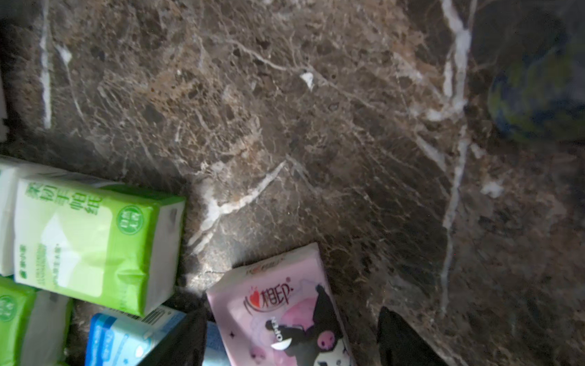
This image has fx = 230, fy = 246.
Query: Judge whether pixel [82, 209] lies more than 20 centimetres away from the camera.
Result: no
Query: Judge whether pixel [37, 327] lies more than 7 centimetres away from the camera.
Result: yes
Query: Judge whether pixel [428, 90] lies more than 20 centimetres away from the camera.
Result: no
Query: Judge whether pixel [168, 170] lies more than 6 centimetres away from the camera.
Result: yes
